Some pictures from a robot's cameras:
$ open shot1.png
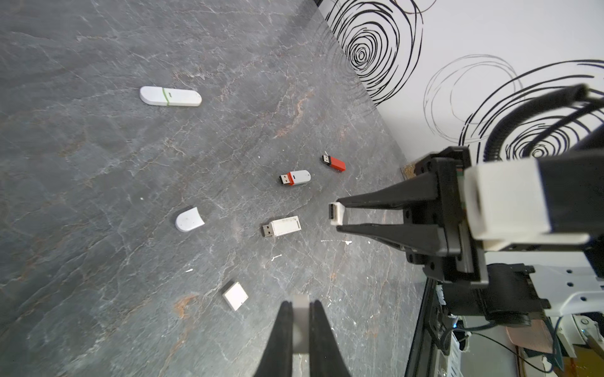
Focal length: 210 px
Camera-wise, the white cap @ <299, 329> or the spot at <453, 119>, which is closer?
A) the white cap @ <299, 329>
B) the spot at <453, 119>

A) the white cap @ <299, 329>

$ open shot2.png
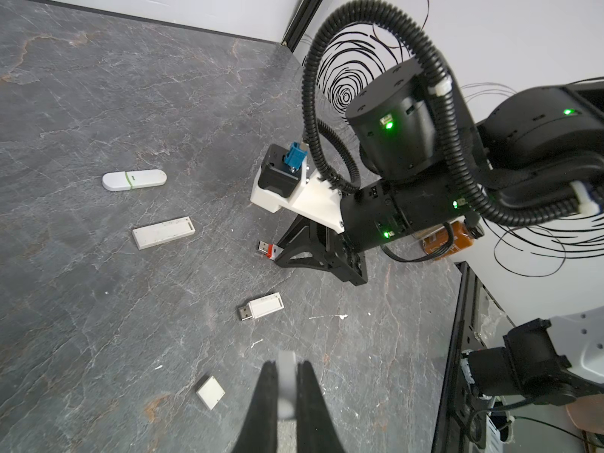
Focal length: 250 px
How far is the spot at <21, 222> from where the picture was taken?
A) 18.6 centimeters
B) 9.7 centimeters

A) 18.6 centimeters

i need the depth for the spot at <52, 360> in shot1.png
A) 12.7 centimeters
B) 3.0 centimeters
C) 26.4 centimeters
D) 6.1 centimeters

A) 12.7 centimeters

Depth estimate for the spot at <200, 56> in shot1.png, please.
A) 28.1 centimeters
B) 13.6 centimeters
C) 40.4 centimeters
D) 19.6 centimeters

A) 28.1 centimeters

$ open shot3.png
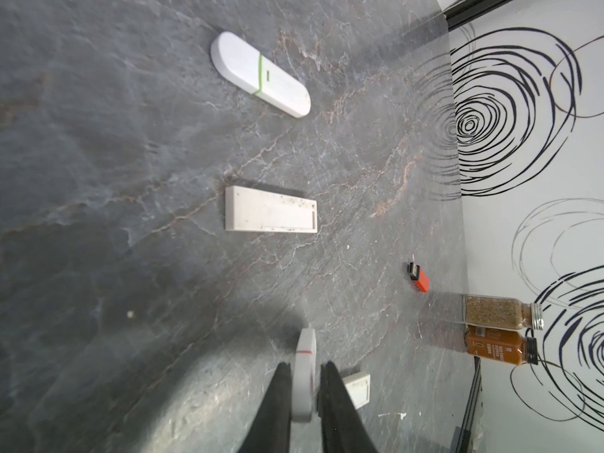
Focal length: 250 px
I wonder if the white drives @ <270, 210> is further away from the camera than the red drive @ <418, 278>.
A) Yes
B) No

B) No

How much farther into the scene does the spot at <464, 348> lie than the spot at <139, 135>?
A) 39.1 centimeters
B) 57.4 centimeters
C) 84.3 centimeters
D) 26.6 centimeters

A) 39.1 centimeters

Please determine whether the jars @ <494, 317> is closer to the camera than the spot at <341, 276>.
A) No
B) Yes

A) No

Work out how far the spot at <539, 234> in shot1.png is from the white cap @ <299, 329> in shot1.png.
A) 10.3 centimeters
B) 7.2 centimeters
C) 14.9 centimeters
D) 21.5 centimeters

A) 10.3 centimeters

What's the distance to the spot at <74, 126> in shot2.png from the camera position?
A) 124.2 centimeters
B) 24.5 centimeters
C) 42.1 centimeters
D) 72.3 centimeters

B) 24.5 centimeters

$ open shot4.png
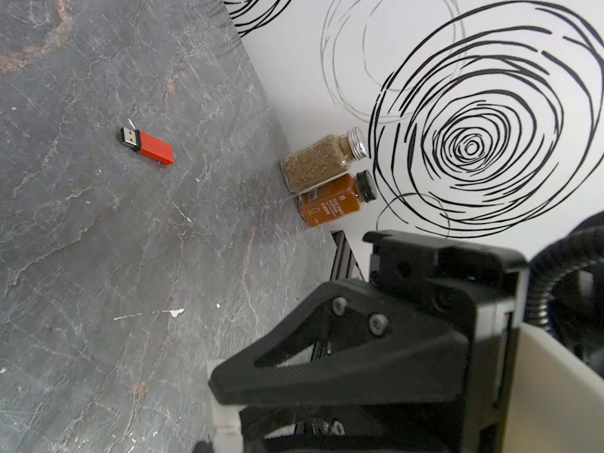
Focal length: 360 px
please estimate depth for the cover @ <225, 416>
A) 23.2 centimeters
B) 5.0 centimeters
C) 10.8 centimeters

C) 10.8 centimeters

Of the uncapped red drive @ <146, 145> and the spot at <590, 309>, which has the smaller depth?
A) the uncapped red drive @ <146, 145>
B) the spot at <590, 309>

B) the spot at <590, 309>

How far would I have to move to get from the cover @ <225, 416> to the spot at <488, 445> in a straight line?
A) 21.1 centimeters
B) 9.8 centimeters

B) 9.8 centimeters

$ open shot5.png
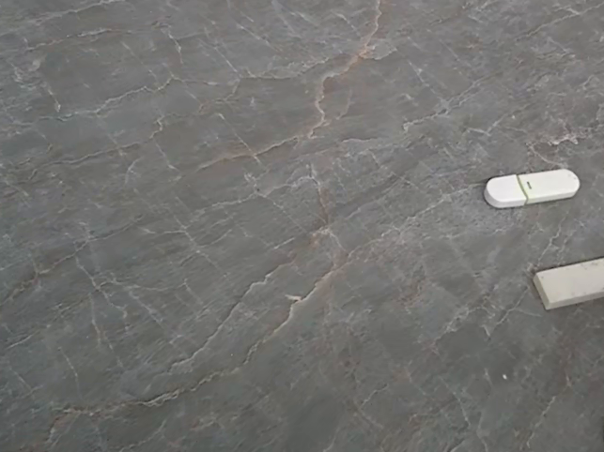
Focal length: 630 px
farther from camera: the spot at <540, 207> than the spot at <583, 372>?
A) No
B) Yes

B) Yes

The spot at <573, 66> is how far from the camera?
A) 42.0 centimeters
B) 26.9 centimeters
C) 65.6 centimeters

A) 42.0 centimeters

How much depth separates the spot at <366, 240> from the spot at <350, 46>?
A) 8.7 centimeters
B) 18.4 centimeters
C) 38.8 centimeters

A) 8.7 centimeters

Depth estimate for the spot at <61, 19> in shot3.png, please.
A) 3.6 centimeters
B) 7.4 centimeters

B) 7.4 centimeters

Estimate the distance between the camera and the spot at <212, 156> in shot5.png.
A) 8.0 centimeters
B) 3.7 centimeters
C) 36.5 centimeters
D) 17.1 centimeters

C) 36.5 centimeters

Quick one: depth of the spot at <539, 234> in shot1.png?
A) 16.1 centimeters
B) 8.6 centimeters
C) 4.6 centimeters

B) 8.6 centimeters

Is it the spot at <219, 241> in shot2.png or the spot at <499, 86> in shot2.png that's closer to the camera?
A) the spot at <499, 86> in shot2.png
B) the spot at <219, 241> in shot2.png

B) the spot at <219, 241> in shot2.png

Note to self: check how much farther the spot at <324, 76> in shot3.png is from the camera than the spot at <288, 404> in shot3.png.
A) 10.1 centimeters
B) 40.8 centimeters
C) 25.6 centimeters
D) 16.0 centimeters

A) 10.1 centimeters

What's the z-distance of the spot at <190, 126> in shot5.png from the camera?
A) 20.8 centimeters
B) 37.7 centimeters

B) 37.7 centimeters

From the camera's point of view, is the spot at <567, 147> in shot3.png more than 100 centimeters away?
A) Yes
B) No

B) No

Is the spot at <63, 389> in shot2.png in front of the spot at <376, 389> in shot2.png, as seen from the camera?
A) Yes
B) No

A) Yes

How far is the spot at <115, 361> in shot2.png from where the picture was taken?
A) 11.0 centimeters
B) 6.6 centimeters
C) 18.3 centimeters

C) 18.3 centimeters

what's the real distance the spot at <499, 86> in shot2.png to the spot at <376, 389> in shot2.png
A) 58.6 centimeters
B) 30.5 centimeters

A) 58.6 centimeters

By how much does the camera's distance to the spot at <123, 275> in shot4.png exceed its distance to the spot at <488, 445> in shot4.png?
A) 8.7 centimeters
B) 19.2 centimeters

A) 8.7 centimeters

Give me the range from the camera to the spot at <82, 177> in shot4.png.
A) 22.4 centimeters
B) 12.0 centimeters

A) 22.4 centimeters

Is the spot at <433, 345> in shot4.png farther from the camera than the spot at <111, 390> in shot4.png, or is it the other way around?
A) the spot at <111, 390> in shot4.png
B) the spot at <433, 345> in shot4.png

A) the spot at <111, 390> in shot4.png

